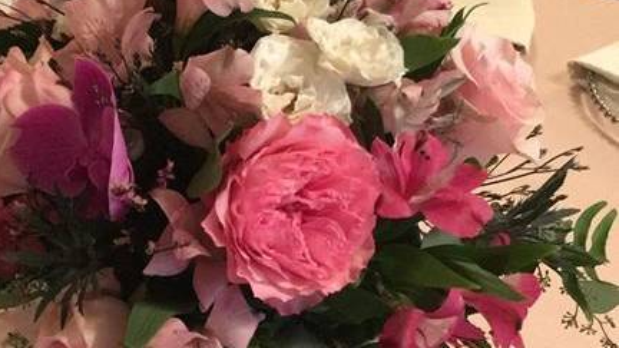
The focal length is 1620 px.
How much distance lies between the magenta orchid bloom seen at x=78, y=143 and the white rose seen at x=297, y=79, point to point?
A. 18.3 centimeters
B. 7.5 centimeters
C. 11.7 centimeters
C.
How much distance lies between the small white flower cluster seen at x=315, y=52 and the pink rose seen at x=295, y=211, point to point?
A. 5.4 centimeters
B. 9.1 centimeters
B.
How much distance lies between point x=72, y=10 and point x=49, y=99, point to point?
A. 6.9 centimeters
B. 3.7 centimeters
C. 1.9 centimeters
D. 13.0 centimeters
A.
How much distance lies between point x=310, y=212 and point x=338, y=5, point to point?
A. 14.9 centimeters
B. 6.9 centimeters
A.
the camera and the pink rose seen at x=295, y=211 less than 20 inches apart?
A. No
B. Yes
A.
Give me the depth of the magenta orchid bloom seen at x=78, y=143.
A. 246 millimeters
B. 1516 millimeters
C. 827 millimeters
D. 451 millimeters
C.
